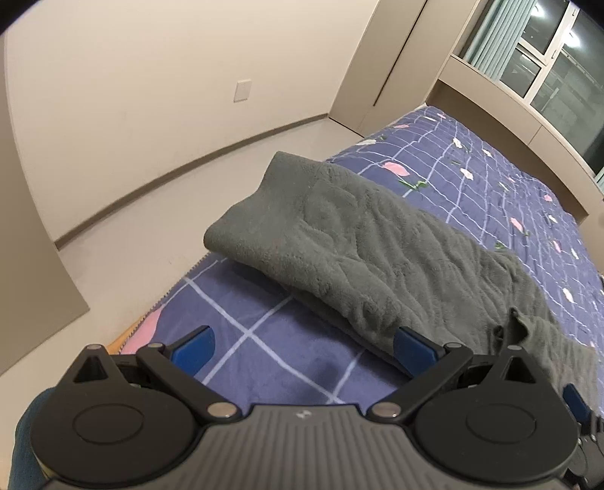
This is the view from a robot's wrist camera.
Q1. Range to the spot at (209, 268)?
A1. That's 0.204 m.

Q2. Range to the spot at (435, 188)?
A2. That's 0.403 m.

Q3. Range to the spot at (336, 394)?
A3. That's 0.160 m.

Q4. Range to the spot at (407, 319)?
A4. That's 0.178 m.

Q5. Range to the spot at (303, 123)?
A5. That's 1.610 m.

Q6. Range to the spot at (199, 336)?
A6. That's 0.117 m.

